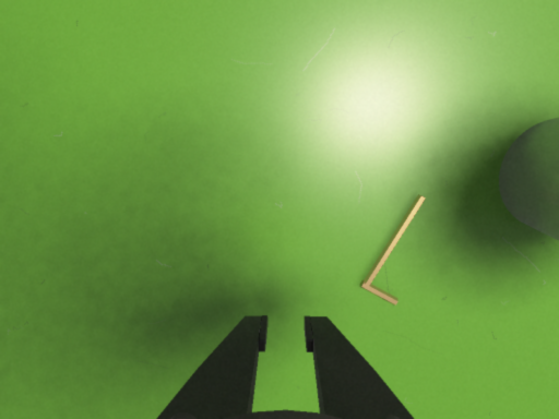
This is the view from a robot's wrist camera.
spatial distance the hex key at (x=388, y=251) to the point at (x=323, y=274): 35 mm
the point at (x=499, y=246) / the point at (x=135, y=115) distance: 195 mm
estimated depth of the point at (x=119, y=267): 180 mm
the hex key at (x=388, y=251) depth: 173 mm
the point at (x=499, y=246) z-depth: 176 mm
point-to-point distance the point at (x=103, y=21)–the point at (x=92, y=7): 7 mm
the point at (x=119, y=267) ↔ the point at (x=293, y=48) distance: 141 mm
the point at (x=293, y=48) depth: 159 mm
